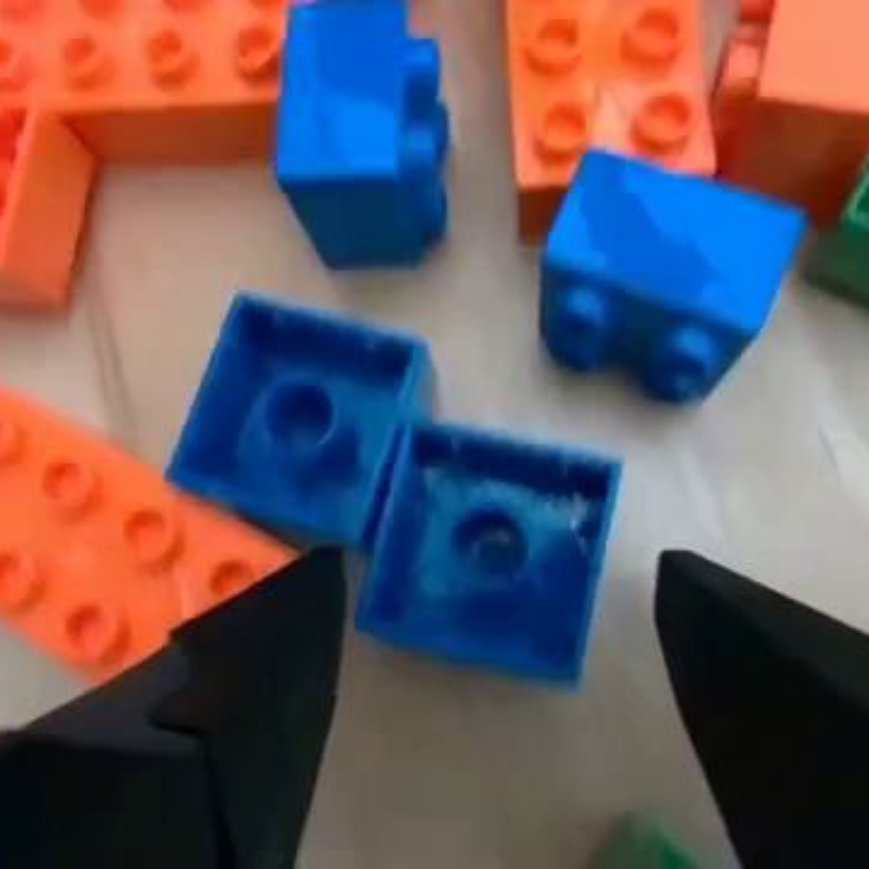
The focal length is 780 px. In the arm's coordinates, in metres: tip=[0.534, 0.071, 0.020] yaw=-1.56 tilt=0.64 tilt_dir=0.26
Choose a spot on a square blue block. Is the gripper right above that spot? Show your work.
Square blue block: at (488, 544)
Where the gripper would land: (510, 573)
Offset right in the picture ≈ -0.004 m
Offset up in the picture ≈ 0.004 m
Picture right, in the arm's axes = (cos(yaw), sin(yaw)) = (cos(-1.56), sin(-1.56)) = (0.011, -1.000)
Picture up, in the arm's axes = (-sin(yaw), cos(yaw)) = (1.000, 0.011)
Move = offset right * picture right + offset up * picture up = -0.004 * (0.011, -1.000) + 0.004 * (1.000, 0.011) = (0.004, 0.004) m
Target = tip + move = (0.534, 0.071) + (0.004, 0.004) = (0.538, 0.075) m
Distance to move = sqrt(0.004^2 + 0.004^2) = 0.006 m
Lined up (within 0.02 m)? 0.006 < 0.02, so yes
